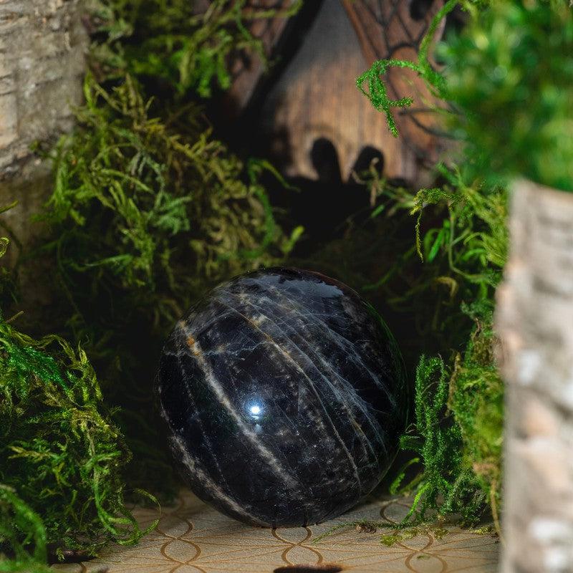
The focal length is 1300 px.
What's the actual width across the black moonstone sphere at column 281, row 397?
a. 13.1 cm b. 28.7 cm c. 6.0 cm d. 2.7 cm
c
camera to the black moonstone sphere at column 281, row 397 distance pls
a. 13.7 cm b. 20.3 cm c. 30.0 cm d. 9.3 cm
c
